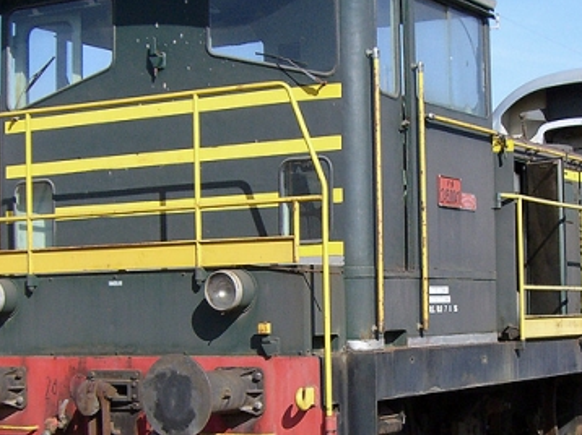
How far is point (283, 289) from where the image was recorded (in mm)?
5608

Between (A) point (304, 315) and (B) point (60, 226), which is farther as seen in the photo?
(B) point (60, 226)

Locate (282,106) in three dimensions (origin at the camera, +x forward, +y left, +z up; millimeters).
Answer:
(6311, 45, 617)

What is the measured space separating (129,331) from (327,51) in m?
1.86

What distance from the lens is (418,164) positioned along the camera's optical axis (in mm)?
6565

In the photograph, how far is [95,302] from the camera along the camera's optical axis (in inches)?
240

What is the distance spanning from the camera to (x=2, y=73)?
7268 millimetres

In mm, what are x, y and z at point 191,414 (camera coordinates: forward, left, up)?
(5185, 459, -911)

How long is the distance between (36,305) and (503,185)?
129 inches

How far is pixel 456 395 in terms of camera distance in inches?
287

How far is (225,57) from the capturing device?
6.46 meters

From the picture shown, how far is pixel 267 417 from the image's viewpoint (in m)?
5.39

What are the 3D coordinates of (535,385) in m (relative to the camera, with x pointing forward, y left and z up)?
(8.43, -1.88, -1.29)

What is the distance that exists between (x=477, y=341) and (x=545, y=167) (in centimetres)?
207

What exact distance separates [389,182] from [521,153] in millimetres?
2319

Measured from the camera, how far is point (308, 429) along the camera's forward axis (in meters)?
5.45

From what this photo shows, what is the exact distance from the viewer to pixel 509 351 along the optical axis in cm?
703

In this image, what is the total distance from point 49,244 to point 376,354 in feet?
7.97

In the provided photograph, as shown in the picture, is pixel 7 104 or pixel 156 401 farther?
pixel 7 104

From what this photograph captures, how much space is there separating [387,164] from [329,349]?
141 cm
